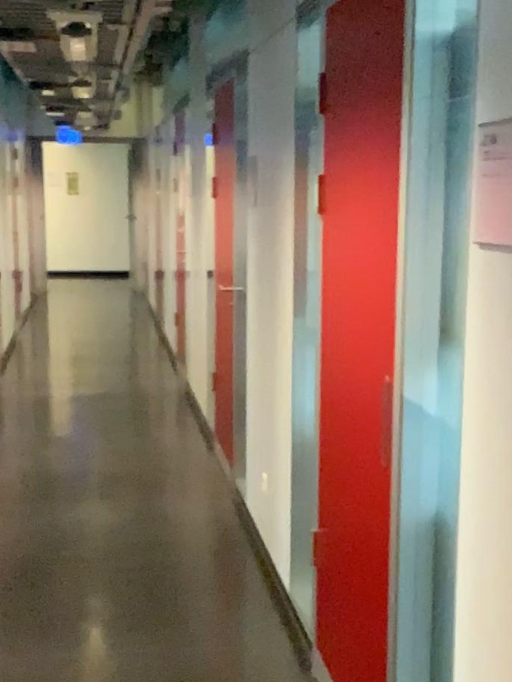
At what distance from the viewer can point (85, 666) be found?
3937 mm

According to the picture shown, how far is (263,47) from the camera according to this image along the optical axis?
4.51 meters

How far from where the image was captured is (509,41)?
6.57 feet

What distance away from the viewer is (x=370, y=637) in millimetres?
3132

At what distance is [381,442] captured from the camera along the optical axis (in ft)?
10.1

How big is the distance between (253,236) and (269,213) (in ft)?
1.17

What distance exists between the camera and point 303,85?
3958mm

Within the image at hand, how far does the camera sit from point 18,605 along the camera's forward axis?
4.50 meters

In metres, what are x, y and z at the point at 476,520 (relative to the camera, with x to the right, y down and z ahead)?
(0.40, 0.33, 2.18)

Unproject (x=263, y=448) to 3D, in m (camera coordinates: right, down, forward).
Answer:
(0.03, 0.42, 4.68)

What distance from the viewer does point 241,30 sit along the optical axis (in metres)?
4.86

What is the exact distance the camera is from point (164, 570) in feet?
16.1

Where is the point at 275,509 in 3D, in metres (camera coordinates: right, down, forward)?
(0.07, 0.65, 4.56)
